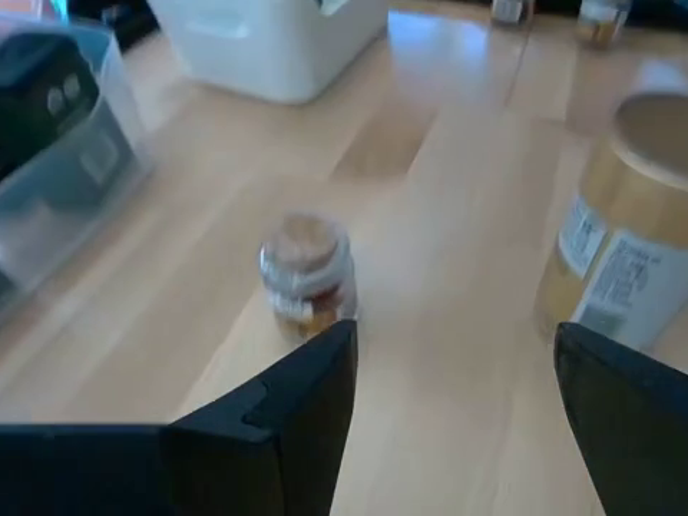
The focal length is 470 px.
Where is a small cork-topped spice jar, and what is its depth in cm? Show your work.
Location: (304, 255)
Opposite edges: (265, 287), (351, 260)
Size in pixels = sqrt((351 - 265)^2 + (287 - 260)^2) = 90 px
Physical size ≈ 3.7 cm
Depth = focal length * physical size / size in pixels = 470 * 3.7 / 90 = 19.3 cm
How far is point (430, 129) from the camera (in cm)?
33.9
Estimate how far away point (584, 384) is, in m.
0.090
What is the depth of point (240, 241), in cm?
26.9
